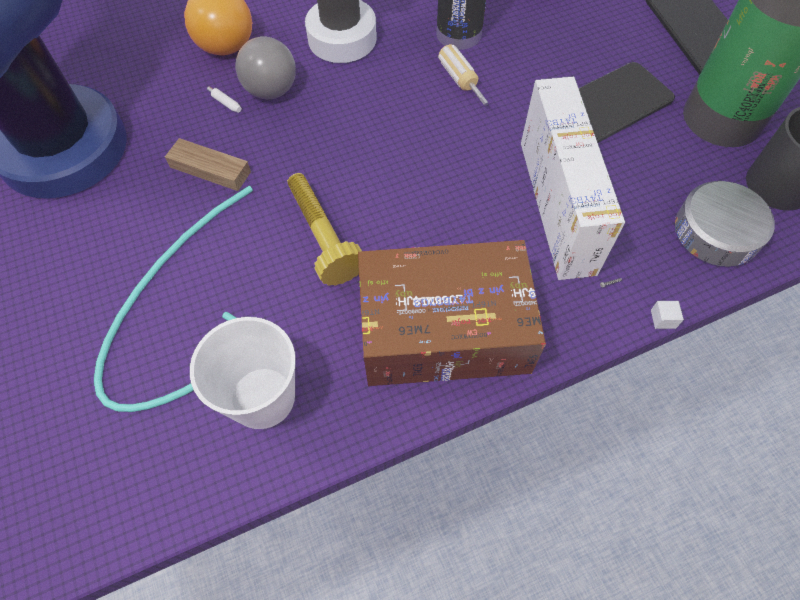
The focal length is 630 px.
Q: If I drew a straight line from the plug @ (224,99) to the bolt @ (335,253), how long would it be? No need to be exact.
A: 28cm
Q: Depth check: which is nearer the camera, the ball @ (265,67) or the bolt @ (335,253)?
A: the bolt
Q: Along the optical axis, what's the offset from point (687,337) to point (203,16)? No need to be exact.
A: -87cm
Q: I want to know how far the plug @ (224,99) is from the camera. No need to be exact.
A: 73cm
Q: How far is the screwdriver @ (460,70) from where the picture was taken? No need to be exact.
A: 73cm
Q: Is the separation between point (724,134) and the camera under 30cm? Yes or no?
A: no
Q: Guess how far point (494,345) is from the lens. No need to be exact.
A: 52cm
